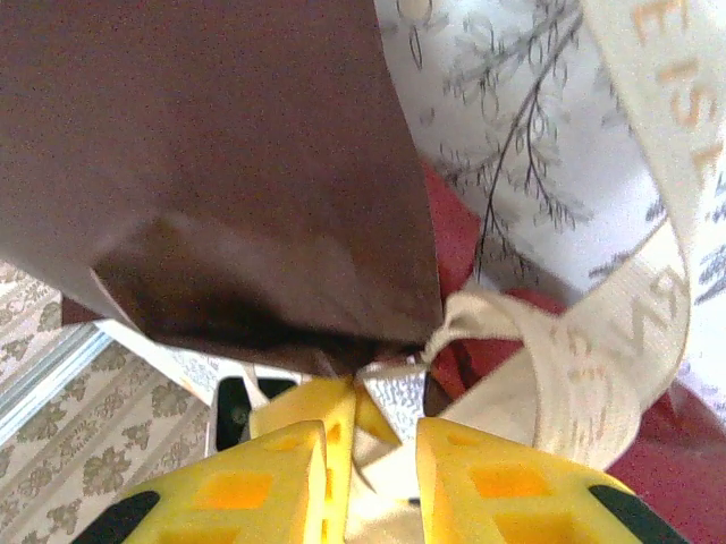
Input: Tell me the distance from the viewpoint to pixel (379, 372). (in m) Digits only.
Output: 0.125
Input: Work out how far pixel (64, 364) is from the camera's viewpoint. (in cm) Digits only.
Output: 72.4
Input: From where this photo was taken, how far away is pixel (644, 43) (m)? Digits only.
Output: 0.083
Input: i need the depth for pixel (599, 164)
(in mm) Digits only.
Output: 104
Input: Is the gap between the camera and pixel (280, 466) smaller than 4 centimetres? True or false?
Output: False
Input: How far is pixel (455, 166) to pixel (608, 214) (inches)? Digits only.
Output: 1.7
